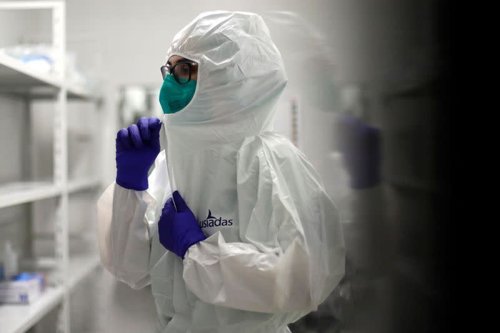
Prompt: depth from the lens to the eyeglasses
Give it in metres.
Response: 0.979 m

